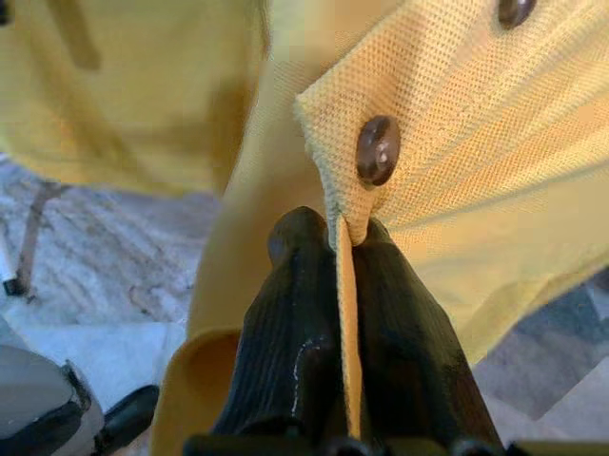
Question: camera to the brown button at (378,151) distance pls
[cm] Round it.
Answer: 6 cm

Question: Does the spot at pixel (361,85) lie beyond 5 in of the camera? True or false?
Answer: false

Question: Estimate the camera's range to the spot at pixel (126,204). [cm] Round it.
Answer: 95 cm

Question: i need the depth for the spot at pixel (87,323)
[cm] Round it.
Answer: 79 cm

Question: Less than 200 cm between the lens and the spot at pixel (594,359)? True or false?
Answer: true

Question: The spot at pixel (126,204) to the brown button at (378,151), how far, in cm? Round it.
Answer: 100 cm

